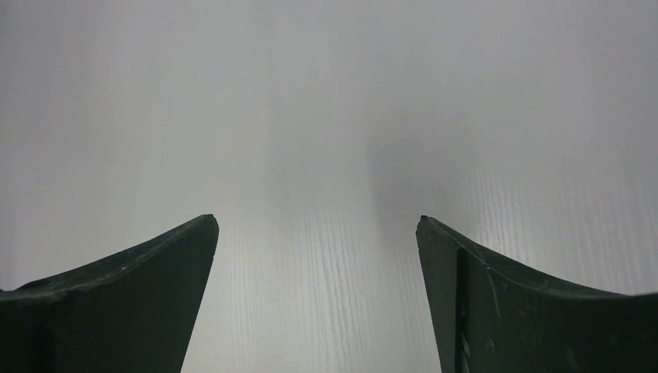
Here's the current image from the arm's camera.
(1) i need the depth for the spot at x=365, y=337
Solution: Around 25.2 cm.
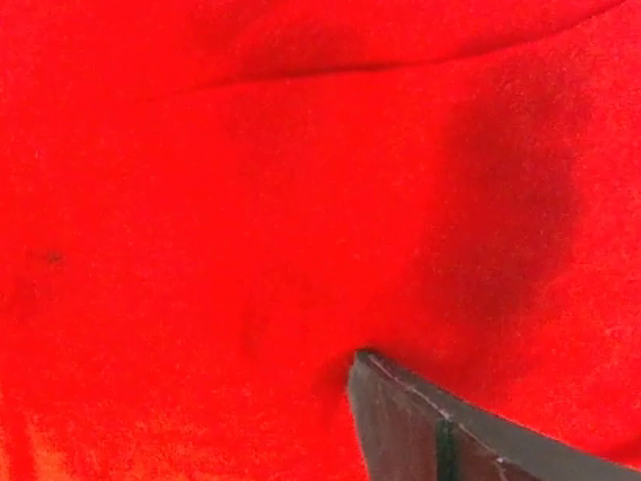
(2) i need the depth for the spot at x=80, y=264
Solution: Around 15.0 cm.
